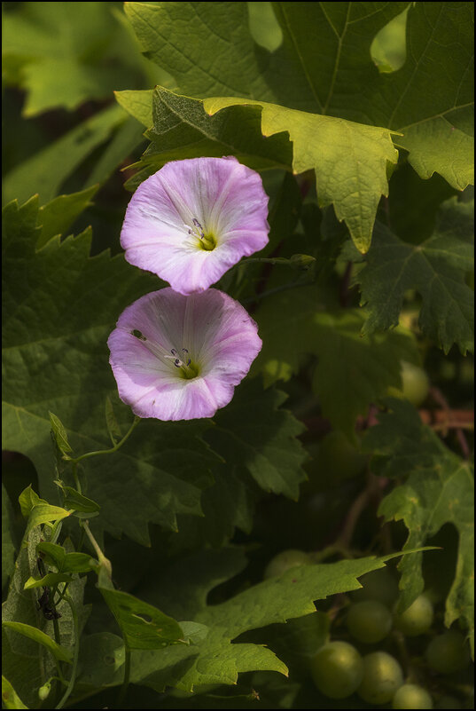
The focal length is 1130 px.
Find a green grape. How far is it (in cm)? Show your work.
Position in the image: (337, 669)
Edge pixels: (336, 698), (338, 642)
Size in the image = sqrt((338 - 336)^2 + (698 - 642)^2) = 56 px
True size ≈ 1.3 cm
Depth = focal length * true size / size in the image = 1130 * 1.3 / 56 = 26.2 cm
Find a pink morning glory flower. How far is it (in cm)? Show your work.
Position in the image: (182, 352)
Edge pixels: (116, 377), (256, 326)
Size in the image = sqrt((256 - 116)^2 + (377 - 326)^2) = 149 px
True size ≈ 2.9 cm
Depth = focal length * true size / size in the image = 1130 * 2.9 / 149 = 22.0 cm
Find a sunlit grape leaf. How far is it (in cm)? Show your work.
Position in the image: (281, 125)
Edge pixels: (124, 104), (385, 178)
Size in the image = sqrt((385 - 124)^2 + (178 - 104)^2) = 271 px
True size ≈ 5.5 cm
Depth = focal length * true size / size in the image = 1130 * 5.5 / 271 = 22.9 cm
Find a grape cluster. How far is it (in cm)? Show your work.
Position in the image: (394, 637)
Edge pixels: (265, 573), (464, 707)
Size in the image = sqrt((464 - 265)^2 + (707 - 573)^2) = 240 px
True size ≈ 5.8 cm
Depth = focal length * true size / size in the image = 1130 * 5.8 / 240 = 27.3 cm
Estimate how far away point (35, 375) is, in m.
0.277
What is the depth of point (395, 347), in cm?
29.1
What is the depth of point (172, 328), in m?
0.220
